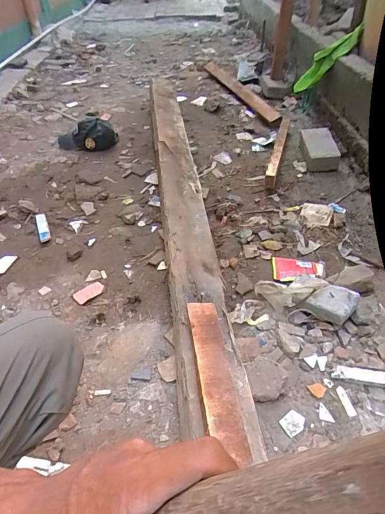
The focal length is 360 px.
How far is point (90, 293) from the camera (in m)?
0.914
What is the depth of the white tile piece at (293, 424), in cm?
65.2
